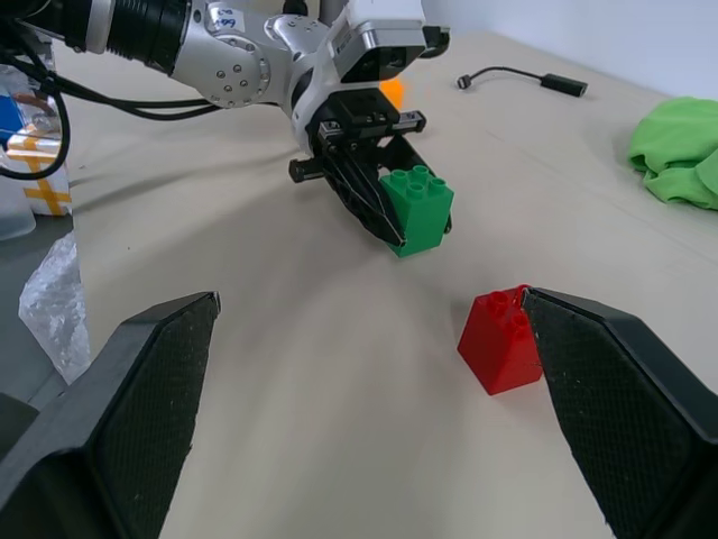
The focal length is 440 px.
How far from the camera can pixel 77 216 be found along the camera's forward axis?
295 millimetres

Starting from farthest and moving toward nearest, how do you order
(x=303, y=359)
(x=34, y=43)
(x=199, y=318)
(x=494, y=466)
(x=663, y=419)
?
(x=34, y=43) > (x=303, y=359) > (x=494, y=466) > (x=199, y=318) > (x=663, y=419)

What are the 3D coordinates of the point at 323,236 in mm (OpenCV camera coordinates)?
(-17, -20, 297)

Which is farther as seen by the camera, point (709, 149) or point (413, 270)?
point (709, 149)

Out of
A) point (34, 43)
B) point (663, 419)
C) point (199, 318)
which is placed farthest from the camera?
point (34, 43)

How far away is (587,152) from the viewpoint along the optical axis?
0.452 m

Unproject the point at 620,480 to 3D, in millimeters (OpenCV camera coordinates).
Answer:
(42, 33, 68)

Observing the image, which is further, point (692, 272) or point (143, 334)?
point (692, 272)

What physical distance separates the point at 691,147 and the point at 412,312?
0.335m

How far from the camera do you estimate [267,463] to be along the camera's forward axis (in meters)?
0.177

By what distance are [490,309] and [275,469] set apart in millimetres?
115

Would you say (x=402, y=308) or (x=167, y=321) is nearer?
(x=167, y=321)

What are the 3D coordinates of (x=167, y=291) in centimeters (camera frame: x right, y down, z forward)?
(-10.2, 1.4, 24.9)

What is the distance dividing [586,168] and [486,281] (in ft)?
0.739

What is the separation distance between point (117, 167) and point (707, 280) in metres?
0.431

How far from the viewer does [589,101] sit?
584mm

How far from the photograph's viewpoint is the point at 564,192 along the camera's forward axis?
1.236 feet

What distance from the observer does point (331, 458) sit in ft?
0.593

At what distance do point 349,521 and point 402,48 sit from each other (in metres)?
0.221

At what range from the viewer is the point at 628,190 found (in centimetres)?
39.0

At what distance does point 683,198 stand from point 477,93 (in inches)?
11.11

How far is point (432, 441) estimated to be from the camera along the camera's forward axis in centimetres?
18.9

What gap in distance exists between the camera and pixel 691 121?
42.1 centimetres
